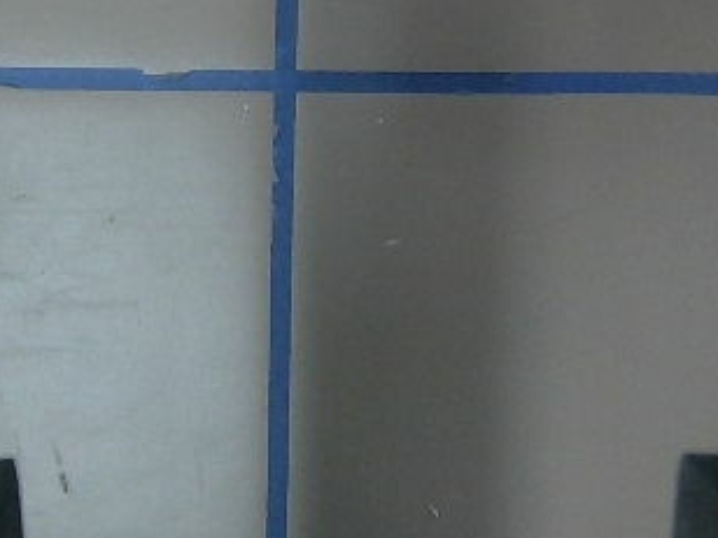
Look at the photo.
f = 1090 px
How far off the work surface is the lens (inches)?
19.3

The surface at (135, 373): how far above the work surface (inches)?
0.0

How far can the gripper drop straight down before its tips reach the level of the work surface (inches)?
13.4

